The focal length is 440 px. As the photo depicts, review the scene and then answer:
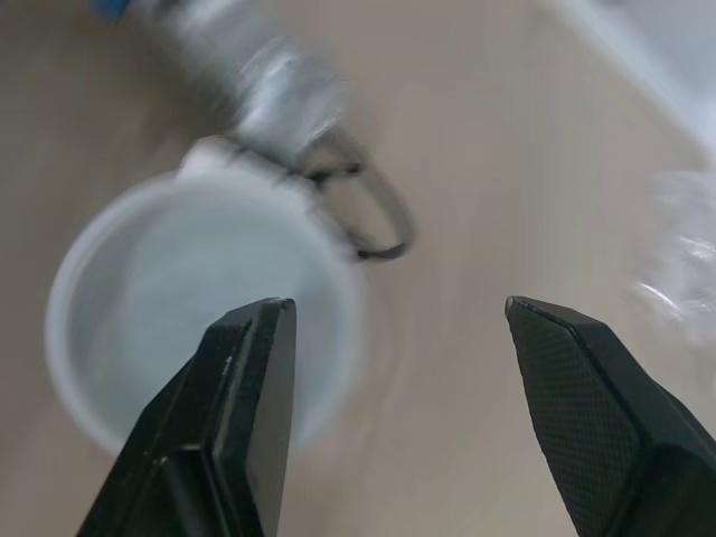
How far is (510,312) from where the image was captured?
0.104 m

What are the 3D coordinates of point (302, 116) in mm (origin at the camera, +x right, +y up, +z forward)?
(-29, 80, 228)

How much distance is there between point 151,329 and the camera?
10.2 cm

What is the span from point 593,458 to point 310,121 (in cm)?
20.4

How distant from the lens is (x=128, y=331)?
0.327ft

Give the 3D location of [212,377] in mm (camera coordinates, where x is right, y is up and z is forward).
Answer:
(-22, -16, 65)

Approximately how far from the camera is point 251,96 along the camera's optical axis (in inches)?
8.93

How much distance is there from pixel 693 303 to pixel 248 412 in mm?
511

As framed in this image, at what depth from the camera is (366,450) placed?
27.2cm

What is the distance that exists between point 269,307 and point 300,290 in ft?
0.085

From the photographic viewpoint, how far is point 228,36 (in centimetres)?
22.6

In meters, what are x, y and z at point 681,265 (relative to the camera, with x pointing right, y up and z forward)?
(0.341, 0.006, 0.458)

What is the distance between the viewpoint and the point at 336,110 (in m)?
0.239

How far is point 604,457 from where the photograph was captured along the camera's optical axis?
2.56 inches

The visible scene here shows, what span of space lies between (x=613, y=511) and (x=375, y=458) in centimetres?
22.6

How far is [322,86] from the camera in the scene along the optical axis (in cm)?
23.5

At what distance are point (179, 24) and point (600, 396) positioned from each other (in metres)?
0.245
